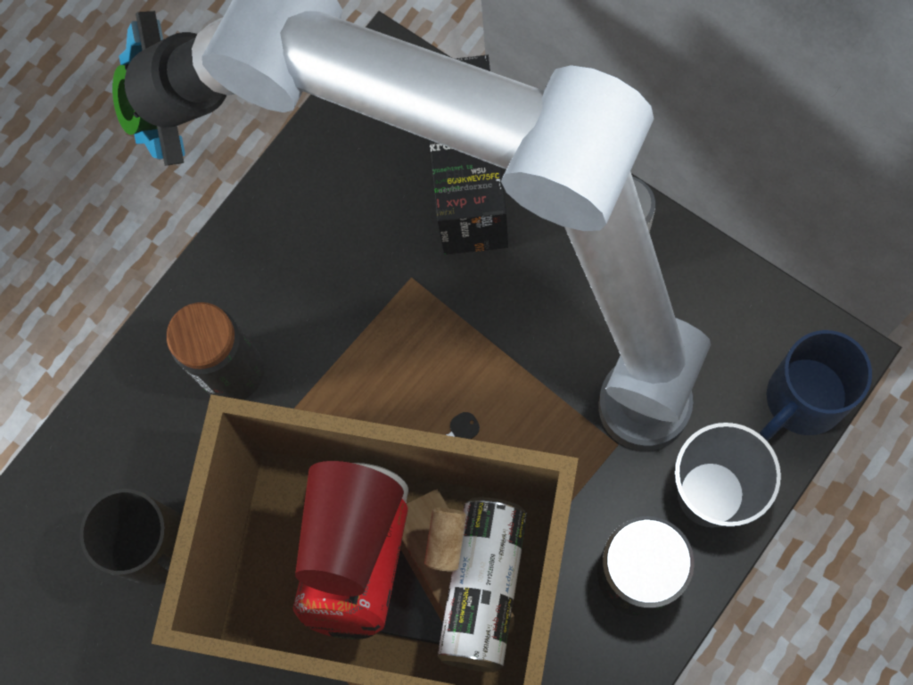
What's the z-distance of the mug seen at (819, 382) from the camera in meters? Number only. 1.220
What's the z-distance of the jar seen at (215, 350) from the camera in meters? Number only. 1.123
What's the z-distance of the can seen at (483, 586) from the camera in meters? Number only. 1.064
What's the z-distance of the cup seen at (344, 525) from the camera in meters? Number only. 1.017
